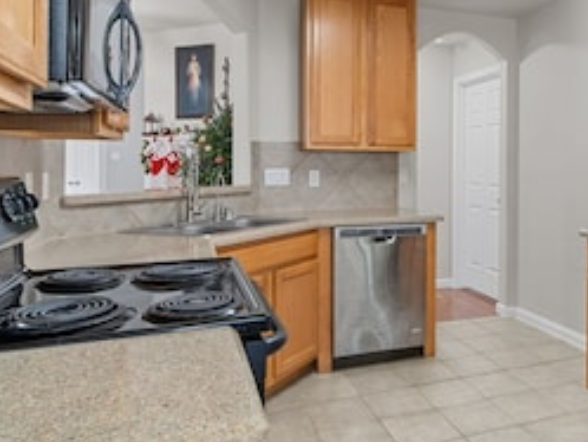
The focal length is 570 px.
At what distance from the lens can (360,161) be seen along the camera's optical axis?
13.1 ft

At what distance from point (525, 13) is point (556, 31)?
0.42 m

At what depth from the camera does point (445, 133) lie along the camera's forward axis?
5369 millimetres

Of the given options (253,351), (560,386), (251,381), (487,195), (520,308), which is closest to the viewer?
(251,381)

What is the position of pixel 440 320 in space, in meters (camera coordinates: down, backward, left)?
(0.76, -4.33, -1.18)

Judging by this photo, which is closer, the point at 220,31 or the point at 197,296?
the point at 197,296

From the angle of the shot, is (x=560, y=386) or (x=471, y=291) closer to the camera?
(x=560, y=386)

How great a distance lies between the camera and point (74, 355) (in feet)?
3.68

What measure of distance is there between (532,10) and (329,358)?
2866mm

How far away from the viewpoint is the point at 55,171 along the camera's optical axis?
271 cm

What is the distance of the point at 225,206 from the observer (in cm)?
357

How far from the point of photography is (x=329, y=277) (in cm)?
339

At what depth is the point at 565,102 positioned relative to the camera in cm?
356

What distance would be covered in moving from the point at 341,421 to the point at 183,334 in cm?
178

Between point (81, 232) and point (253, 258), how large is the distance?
75 cm

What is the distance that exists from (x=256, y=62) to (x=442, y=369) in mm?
2249

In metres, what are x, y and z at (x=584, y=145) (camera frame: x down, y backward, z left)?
(-0.50, -3.40, -1.94)

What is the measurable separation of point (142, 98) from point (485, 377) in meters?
4.05

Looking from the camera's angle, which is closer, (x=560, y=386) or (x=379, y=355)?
(x=560, y=386)

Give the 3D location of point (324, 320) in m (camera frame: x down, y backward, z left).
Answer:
(0.56, -3.40, -0.23)

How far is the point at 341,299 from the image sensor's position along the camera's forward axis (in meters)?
3.39

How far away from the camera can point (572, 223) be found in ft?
11.8

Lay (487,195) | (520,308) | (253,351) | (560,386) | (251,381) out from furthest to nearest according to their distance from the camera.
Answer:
(487,195), (520,308), (560,386), (253,351), (251,381)
